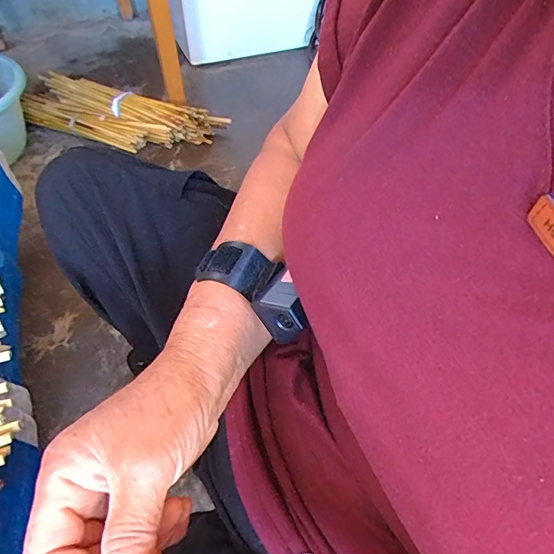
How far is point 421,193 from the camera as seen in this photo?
0.588 ft

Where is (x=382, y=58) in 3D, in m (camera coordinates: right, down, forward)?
(0.049, -0.100, 0.196)

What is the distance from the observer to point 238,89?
1440mm

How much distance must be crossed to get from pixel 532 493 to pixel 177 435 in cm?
14.6

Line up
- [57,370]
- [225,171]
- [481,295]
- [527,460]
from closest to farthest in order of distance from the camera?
[527,460] < [481,295] < [57,370] < [225,171]

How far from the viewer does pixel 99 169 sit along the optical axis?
46.5cm

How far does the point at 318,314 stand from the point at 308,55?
5.524 ft

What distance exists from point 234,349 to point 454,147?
16.1cm

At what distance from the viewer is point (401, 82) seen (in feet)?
0.611

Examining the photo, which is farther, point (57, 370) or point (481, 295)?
point (57, 370)

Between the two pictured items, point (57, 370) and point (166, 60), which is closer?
point (57, 370)

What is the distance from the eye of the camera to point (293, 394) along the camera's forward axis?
275 millimetres

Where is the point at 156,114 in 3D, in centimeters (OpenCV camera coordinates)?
(-35.0, -47.2, 124.3)

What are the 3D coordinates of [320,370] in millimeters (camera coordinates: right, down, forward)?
(27, 59, 272)

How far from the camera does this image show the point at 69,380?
78.6cm

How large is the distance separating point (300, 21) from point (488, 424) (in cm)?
177.2

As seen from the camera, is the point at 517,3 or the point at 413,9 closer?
the point at 517,3

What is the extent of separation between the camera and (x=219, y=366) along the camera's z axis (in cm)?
24.2

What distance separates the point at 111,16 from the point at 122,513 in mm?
2111

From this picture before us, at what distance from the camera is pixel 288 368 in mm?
282

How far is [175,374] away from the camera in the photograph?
0.738ft

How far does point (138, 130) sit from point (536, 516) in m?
1.293

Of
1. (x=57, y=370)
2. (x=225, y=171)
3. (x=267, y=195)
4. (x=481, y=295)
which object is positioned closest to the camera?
(x=481, y=295)
